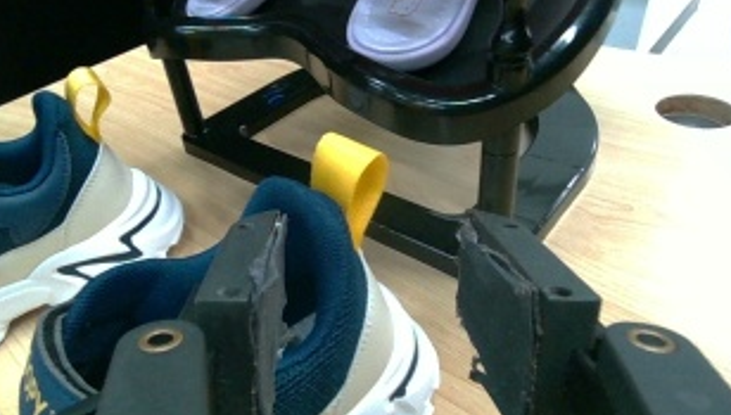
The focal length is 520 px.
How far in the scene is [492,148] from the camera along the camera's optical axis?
8.76 inches

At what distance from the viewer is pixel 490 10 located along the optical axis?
9.21 inches

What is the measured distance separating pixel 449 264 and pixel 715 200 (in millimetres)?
160

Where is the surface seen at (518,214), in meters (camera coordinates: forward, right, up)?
(0.289, 0.083, -0.004)

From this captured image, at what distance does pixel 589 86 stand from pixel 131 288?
0.377 metres

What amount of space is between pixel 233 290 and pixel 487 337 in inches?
1.77

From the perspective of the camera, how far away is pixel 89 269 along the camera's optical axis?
26.4cm

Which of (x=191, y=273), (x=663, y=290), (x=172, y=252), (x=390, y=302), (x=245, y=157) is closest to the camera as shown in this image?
(x=191, y=273)

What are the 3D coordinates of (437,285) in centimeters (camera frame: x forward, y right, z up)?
(26.8, 3.7, -4.0)

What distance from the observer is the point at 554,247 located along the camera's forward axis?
28.3 cm

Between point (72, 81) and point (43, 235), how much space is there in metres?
0.078

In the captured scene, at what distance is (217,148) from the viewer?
372 millimetres

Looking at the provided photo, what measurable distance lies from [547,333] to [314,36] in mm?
214

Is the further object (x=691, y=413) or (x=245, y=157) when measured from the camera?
(x=245, y=157)

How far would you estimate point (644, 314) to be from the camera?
0.245 metres

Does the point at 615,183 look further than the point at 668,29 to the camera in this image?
No

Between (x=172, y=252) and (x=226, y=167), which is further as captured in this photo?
(x=226, y=167)

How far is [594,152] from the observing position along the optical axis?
0.328 m

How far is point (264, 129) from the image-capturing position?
0.410m

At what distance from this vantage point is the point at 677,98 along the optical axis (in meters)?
0.395

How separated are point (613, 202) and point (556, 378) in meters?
0.259

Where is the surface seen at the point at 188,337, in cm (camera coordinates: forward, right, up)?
(6.7, -2.4, -1.7)

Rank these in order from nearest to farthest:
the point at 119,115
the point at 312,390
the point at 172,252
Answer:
the point at 312,390 < the point at 172,252 < the point at 119,115
